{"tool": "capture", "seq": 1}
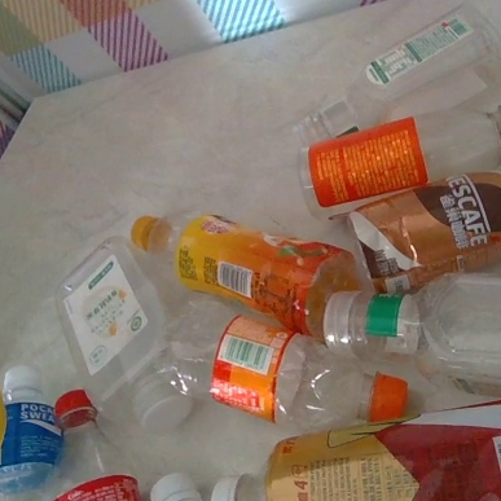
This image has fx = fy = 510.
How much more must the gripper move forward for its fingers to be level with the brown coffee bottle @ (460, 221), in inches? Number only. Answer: 7.5
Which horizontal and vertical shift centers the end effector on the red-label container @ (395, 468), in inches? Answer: right 2.6, down 5.6
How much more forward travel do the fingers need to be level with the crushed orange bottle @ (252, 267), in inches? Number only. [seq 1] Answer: 8.6
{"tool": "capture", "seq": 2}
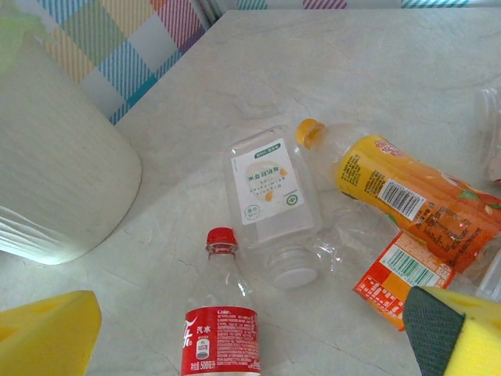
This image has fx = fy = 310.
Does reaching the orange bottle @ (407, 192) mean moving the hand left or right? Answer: right
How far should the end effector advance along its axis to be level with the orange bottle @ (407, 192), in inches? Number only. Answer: 5.5
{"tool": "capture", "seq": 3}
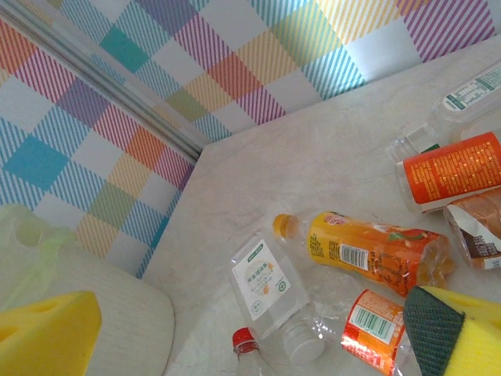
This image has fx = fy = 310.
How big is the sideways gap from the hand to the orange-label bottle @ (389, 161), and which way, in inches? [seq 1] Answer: right 3.6
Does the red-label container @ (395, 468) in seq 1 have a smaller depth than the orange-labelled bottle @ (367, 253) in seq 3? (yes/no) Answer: Yes.
